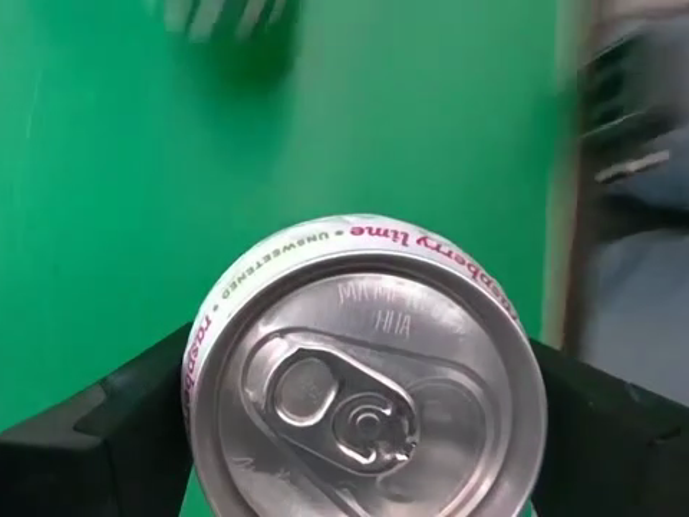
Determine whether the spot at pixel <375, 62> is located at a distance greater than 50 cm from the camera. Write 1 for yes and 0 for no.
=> 0
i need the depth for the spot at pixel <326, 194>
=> roughly 26 cm
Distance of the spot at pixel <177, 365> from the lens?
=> roughly 8 cm
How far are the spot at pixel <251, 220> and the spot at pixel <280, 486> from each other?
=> roughly 19 cm
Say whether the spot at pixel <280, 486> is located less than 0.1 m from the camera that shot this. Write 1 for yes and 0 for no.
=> 1
